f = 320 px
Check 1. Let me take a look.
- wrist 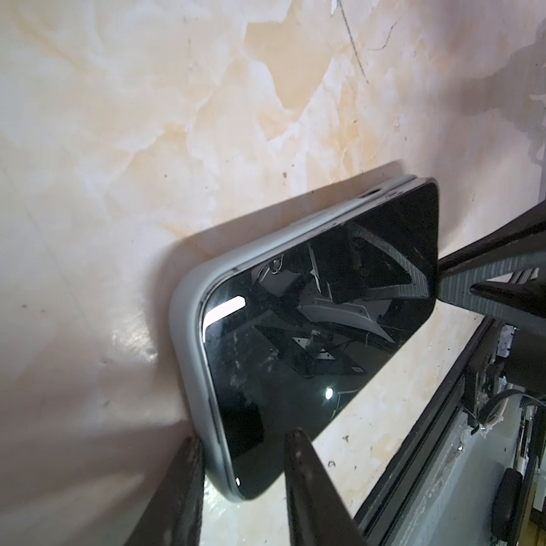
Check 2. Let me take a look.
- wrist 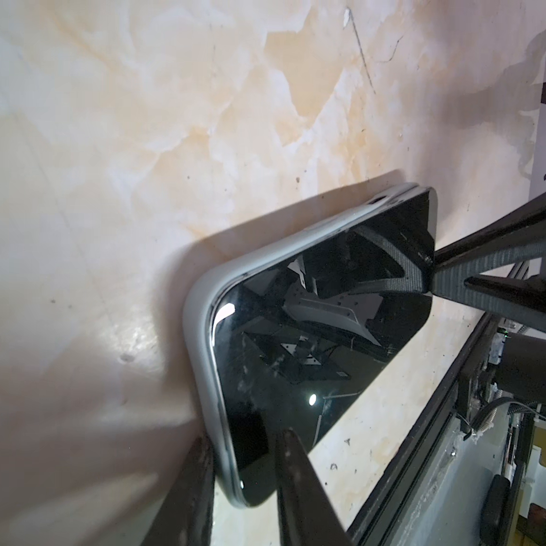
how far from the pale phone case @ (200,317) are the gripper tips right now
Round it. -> 4 centimeters
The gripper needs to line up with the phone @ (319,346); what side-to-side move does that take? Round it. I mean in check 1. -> right 3 centimeters
